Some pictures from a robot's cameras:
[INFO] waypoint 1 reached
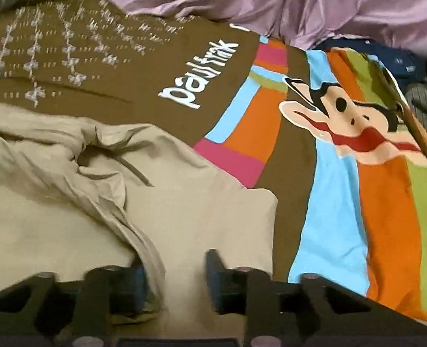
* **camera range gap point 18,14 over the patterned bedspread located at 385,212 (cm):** 30.2
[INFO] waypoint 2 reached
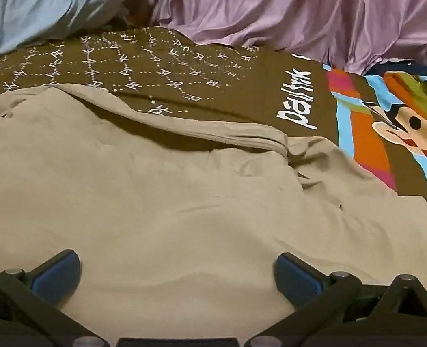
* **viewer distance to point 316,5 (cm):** 103.5
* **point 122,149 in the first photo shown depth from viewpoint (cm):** 29.4
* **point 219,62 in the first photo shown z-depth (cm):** 62.6
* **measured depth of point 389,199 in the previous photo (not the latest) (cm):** 35.4
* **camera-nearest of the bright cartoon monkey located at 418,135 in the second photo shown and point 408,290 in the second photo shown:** point 408,290 in the second photo shown
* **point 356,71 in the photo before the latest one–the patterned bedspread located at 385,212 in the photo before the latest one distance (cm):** 59.8
